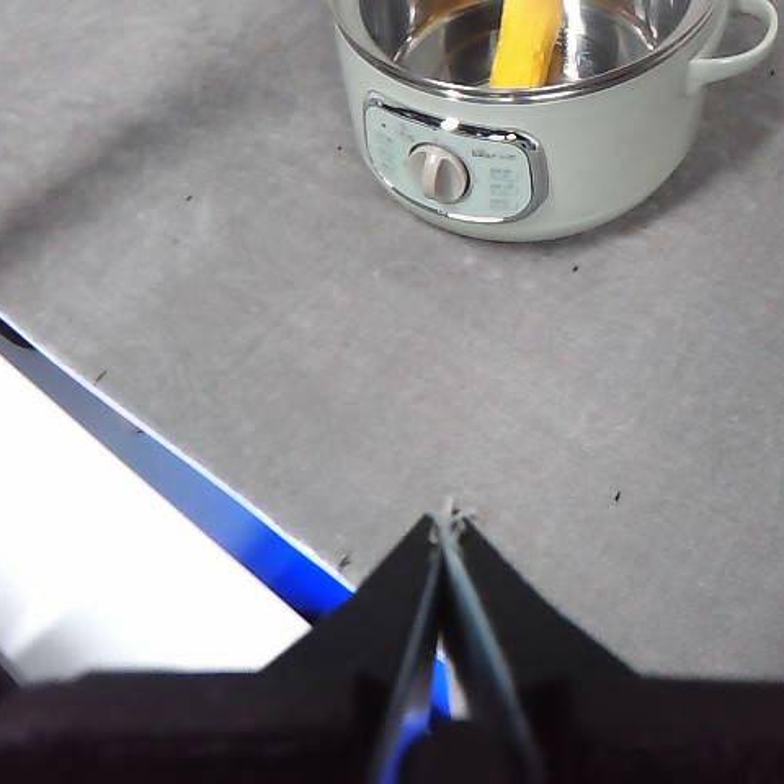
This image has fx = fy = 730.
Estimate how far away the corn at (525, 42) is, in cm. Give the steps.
Physical span ≈ 4.0 cm
Edges: (498, 38), (554, 48)
Span in pixels = √((554 − 498)² + (48 − 38)²) = 57 px
Distance = focal length × physical span / span in pixels = 730 × 4.0 / 57 = 51.2 cm
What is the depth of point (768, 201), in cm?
51.3
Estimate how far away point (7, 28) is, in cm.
67.4
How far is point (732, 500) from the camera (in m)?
0.417
